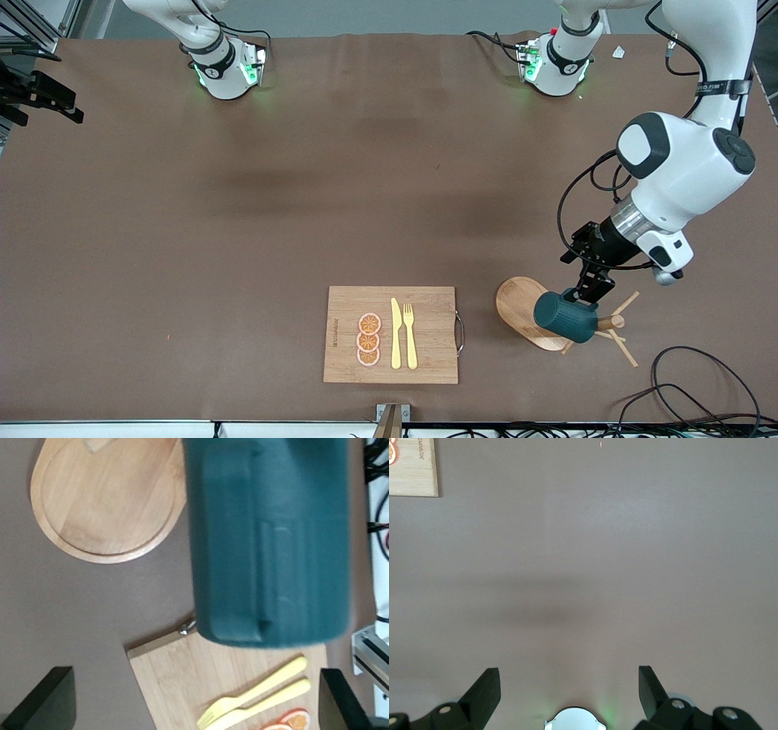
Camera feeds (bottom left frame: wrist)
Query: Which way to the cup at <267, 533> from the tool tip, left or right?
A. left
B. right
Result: B
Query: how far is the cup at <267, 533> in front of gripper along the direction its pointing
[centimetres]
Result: 0.7 cm
